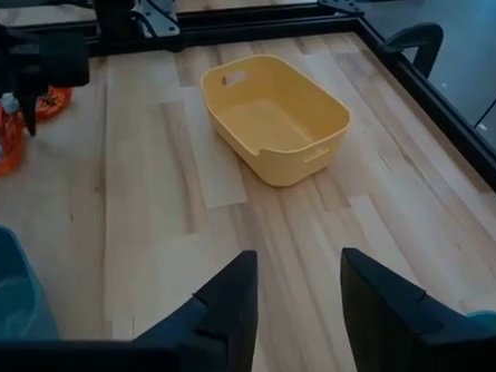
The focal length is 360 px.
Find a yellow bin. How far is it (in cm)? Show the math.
Pixel: (281, 121)
Opposite edges: (227, 63), (325, 166)
Span in pixels = √((325 − 227)² + (166 − 63)²) = 142 px
Physical span ≈ 15.8 cm
Depth = focal length × physical span / span in pixels = 360 × 15.8 / 142 = 40.1 cm
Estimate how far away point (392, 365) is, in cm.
6.9
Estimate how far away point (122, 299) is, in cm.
28.7
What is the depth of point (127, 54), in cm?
52.5
